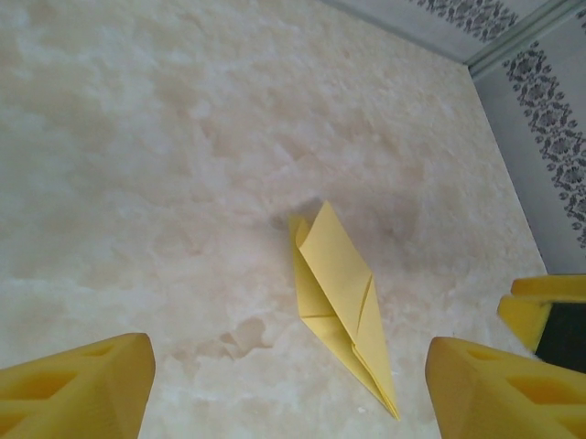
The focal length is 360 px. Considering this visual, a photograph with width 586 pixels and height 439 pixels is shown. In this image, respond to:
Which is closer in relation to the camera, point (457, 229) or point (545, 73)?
point (457, 229)

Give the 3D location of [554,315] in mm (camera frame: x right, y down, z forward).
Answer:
(162, 56, 215)

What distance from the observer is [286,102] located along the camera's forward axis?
397mm

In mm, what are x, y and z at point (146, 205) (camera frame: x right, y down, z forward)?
(-107, -13, 273)

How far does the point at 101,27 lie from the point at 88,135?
107mm

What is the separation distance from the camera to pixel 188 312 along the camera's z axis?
26.4 cm

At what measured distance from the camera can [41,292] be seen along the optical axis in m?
0.219

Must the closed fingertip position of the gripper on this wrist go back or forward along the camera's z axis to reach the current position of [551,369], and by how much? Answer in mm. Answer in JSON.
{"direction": "back", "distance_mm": 22}

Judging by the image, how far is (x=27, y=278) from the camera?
0.217m

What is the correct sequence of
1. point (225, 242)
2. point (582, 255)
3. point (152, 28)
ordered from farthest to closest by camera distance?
point (582, 255)
point (152, 28)
point (225, 242)

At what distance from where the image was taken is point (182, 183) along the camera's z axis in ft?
0.971

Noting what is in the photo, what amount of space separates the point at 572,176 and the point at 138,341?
2.625 ft

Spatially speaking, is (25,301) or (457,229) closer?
(25,301)

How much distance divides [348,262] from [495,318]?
0.278 meters

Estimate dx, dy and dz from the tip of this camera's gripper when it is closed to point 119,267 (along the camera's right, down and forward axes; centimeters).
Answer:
(-11.7, -0.3, 15.5)

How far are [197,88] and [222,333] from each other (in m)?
0.222

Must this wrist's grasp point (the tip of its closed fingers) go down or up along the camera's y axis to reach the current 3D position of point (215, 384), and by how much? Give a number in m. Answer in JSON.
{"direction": "down", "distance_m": 0.082}

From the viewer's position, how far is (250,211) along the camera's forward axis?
32.3cm

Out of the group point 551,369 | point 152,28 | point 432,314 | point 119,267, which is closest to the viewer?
point 551,369

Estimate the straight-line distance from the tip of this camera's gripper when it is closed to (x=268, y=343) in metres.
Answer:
0.207

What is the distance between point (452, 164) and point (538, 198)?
0.271m

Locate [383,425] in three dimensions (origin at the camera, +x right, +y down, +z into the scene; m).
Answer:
(0.087, 0.184, 0.323)

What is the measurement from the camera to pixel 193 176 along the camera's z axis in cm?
30.4

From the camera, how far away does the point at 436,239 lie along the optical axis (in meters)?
0.466

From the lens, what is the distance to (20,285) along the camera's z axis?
214mm

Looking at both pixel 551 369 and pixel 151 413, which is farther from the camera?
pixel 151 413

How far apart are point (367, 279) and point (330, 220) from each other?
72 mm
